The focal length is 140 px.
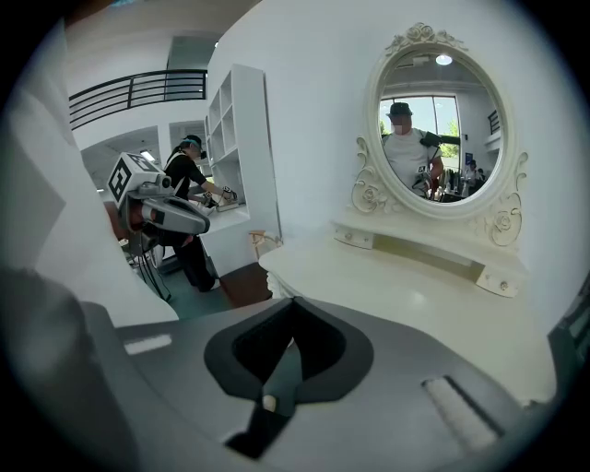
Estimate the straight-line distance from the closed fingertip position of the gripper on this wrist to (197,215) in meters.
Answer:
0.19

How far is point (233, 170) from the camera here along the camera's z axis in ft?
4.76

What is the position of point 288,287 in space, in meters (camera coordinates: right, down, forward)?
(-0.019, 0.163, 0.405)

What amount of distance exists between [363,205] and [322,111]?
54.2 cm

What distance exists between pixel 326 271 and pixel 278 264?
17.2 cm

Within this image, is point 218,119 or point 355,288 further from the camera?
point 218,119

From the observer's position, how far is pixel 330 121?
22.84 inches

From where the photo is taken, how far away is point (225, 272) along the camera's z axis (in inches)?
39.32

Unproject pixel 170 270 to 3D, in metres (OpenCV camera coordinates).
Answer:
(-1.781, 0.534, 1.573)

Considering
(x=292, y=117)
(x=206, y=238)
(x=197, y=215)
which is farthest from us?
(x=206, y=238)

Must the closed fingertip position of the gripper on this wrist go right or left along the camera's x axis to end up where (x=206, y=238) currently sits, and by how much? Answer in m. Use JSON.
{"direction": "left", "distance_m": 0.590}

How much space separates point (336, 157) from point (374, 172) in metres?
0.22

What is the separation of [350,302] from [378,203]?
43.1cm

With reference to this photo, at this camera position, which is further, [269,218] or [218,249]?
[269,218]

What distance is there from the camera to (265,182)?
1026mm

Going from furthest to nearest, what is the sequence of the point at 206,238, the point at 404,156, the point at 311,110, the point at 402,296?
the point at 206,238, the point at 311,110, the point at 404,156, the point at 402,296

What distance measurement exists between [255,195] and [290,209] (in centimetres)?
28.4

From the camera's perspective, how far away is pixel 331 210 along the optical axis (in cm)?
77.2

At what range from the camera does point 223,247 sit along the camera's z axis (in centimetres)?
94.8

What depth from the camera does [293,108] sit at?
705mm

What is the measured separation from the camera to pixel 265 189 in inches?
40.92

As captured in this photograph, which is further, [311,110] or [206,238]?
[206,238]

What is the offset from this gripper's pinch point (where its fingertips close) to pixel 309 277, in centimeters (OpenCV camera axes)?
(5.3, 8.5, 31.2)

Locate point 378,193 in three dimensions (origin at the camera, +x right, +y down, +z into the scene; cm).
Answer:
(35.2, -16.9, 52.1)

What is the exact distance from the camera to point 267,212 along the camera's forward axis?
1.11m

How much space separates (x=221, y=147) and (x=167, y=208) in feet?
4.89

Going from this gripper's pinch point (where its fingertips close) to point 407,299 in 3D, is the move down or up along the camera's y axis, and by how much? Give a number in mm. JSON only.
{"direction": "down", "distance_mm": 121}
